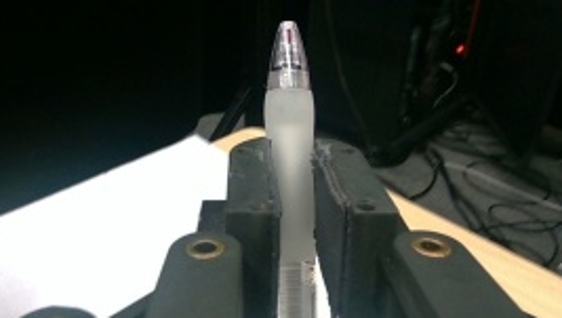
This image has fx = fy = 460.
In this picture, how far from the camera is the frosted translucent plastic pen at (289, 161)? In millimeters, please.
I'd say 99 mm.
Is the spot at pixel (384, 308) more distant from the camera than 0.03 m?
yep
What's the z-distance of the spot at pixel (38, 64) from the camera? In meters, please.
Close to 0.956 m.
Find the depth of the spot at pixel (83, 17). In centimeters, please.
Depth: 100.8 cm.
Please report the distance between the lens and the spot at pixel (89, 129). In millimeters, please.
It's 1116 mm away.
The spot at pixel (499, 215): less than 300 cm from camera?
yep
